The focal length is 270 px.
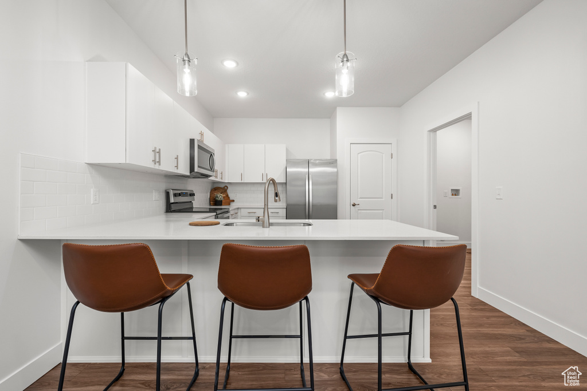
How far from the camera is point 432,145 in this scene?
12.4 ft

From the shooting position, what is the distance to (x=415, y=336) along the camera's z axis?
173cm

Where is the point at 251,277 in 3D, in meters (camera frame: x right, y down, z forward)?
(-0.19, 0.37, 1.21)

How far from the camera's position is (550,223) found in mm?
2045

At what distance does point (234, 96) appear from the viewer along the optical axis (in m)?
3.99

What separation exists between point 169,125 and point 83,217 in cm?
107

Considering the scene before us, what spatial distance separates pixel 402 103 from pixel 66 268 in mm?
4621

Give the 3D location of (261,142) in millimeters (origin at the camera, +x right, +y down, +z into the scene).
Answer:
(-613, -1009, 5164)

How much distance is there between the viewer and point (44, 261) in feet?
5.22

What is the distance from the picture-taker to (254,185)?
16.8ft

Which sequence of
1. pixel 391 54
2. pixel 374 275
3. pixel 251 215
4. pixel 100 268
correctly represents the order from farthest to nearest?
pixel 251 215, pixel 391 54, pixel 374 275, pixel 100 268

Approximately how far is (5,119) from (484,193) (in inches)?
142

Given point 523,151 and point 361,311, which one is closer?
point 361,311

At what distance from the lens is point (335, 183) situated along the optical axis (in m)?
4.37

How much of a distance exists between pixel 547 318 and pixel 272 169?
3.81 metres

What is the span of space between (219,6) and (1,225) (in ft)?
6.48

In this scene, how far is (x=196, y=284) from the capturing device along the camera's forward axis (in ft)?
5.53

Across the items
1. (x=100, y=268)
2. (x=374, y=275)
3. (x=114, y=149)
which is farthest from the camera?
(x=114, y=149)

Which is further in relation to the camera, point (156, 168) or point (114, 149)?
point (156, 168)

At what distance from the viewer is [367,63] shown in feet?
9.87

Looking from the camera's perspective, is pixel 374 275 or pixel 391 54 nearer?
pixel 374 275

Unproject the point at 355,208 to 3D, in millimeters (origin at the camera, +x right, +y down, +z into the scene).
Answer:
(1034, 212, 4578)

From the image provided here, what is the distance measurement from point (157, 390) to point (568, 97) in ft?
10.1
